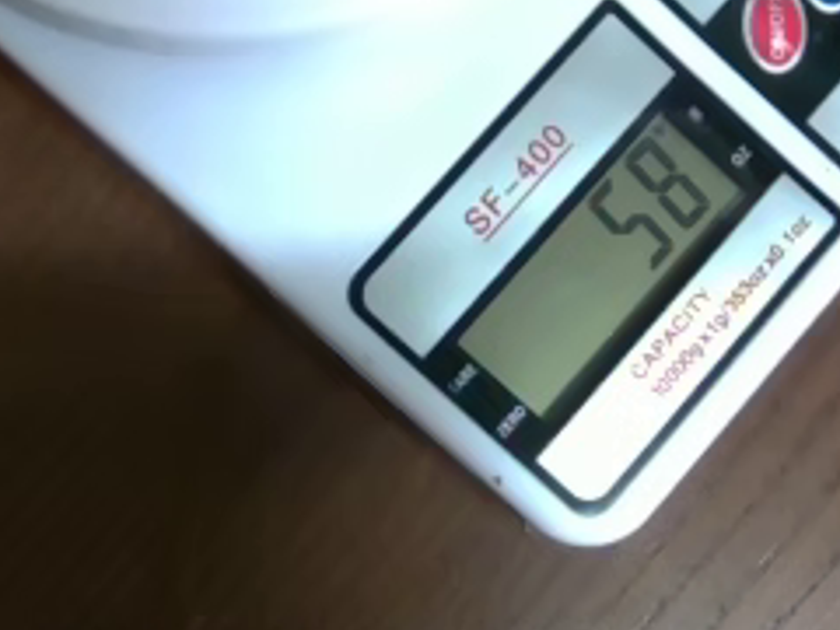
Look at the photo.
[request] Find the true width of the display. I need it in centimetres. Roughly is fine. Spell it out.
[reply] Two centimetres
[request] please estimate depth for the display
I need it in centimetres. Roughly is fine. Spell it out.
[reply] Nineteen centimetres
[request] The display — real length in centimetres? Roughly is fine. Spell it out.
[reply] Five centimetres
[request] Depth of the scale from the viewer in centimetres? Roughly is fine. Spell it out.
[reply] Nineteen centimetres
[request] Could you work out the distance between the scale at x=547, y=57 and the display at x=656, y=204 in centimetres? Roughly is fine. Spell it out.
[reply] Three centimetres
